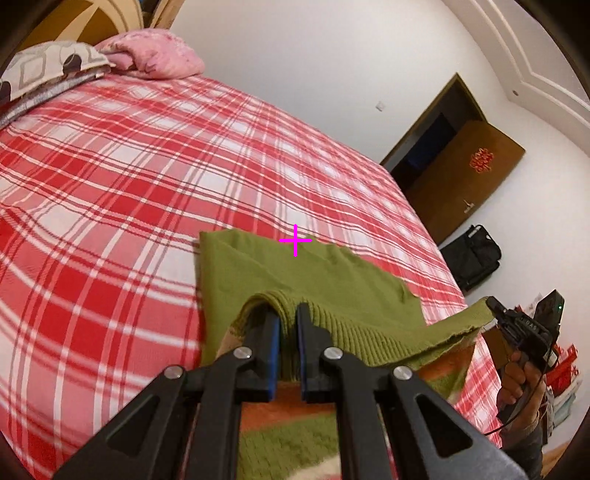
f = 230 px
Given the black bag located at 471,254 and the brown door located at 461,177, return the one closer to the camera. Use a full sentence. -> Of the black bag located at 471,254 and the brown door located at 461,177, the lower depth value goes to the black bag.
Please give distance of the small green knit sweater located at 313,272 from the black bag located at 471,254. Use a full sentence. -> The 3D distance between the small green knit sweater located at 313,272 and the black bag located at 471,254 comes to 90.8 inches.
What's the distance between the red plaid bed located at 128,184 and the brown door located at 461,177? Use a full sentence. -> A string stretched from the red plaid bed located at 128,184 to the brown door located at 461,177 would measure 117.5 inches.
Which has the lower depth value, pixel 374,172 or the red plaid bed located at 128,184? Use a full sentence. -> Depth-wise, of pixel 374,172 and the red plaid bed located at 128,184, the nearer is the red plaid bed located at 128,184.
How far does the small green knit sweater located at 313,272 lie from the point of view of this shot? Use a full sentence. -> The distance between the lens and the small green knit sweater located at 313,272 is 12.9 inches.
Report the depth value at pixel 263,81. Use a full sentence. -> Pixel 263,81 is at a depth of 59.4 inches.
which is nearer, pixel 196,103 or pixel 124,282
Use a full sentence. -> For pixel 196,103 versus pixel 124,282, closer to the camera is pixel 124,282.
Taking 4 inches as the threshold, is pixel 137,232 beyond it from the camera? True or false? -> true
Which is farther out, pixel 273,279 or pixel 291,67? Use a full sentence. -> Between pixel 273,279 and pixel 291,67, the one lying at greater depth is pixel 291,67.
